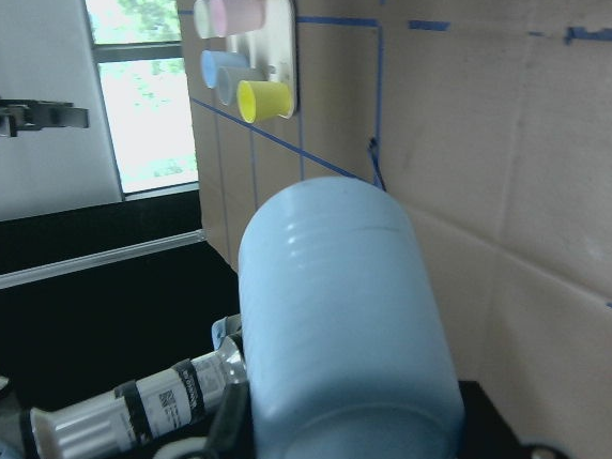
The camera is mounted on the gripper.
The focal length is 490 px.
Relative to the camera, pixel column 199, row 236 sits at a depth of 1.804 m.
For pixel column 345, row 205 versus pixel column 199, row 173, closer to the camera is pixel column 345, row 205.
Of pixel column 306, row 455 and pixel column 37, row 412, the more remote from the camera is pixel column 37, row 412.
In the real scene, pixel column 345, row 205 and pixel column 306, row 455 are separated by 0.072 m, point to point.
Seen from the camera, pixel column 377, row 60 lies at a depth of 0.695 m.
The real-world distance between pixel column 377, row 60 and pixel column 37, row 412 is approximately 0.659 m.
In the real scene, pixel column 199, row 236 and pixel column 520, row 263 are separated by 1.398 m, point to point.
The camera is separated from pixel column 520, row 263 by 0.555 m.
